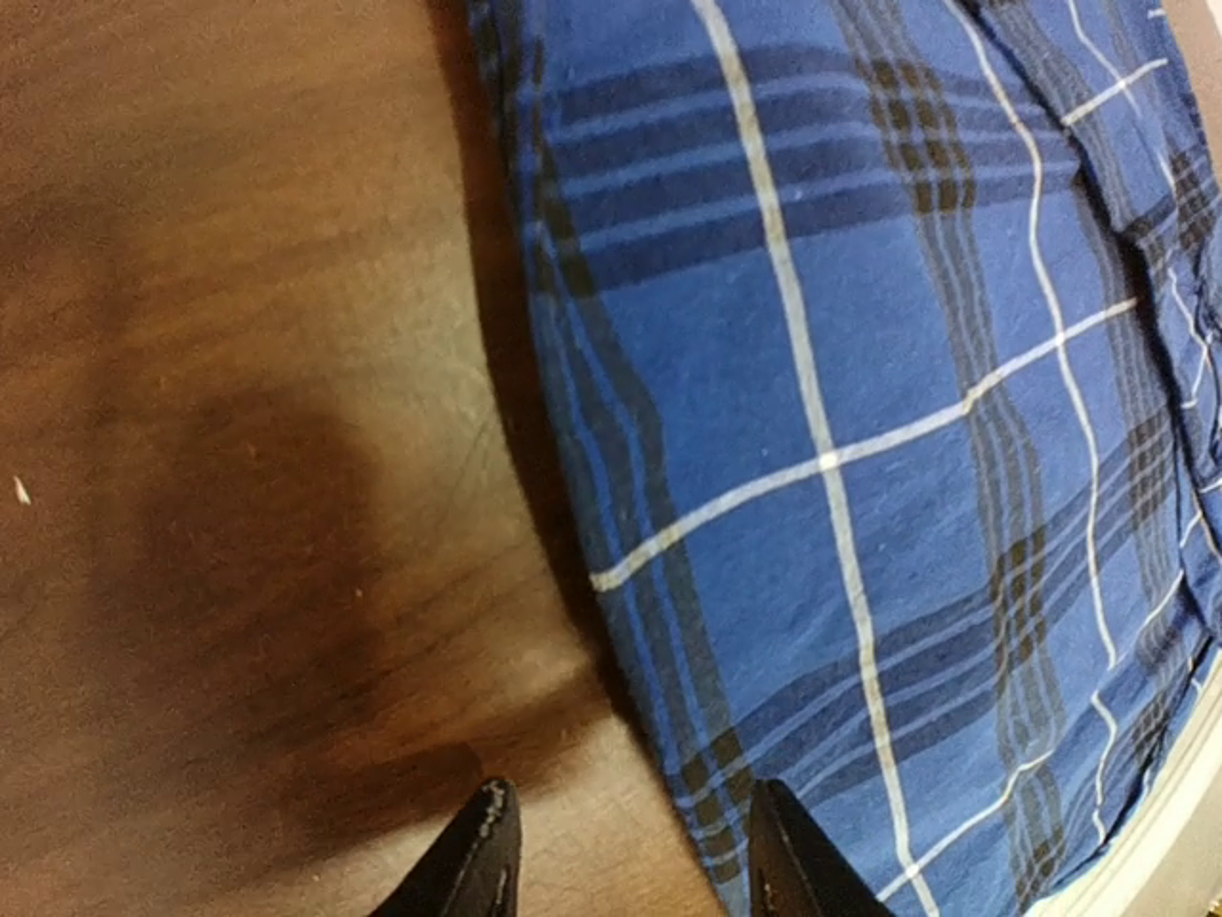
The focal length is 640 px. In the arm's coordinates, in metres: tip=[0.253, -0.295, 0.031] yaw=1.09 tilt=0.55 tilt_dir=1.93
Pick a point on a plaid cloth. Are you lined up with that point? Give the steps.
Plaid cloth: pixel (875, 258)
Where the gripper would land: (587, 750)
Error right in the image ≈ 0.056 m
Error up in the image ≈ 0.097 m
Image right, in the arm's axes = (cos(yaw), sin(yaw)) = (cos(1.09), sin(1.09)) = (0.462, 0.887)
Image up, in the arm's axes = (-sin(yaw), cos(yaw)) = (-0.887, 0.462)
Move = error right * image right + error up * image up = 0.056 * (0.462, 0.887) + 0.097 * (-0.887, 0.462) = (-0.060, 0.094) m
Goal = tip + move = (0.253, -0.295) + (-0.060, 0.094) = (0.193, -0.201) m
Distance to move = sqrt((-0.060)^2 + 0.094^2) = 0.112 m
Lined up (within 0.02 m)? 0.112 >= 0.02, so no
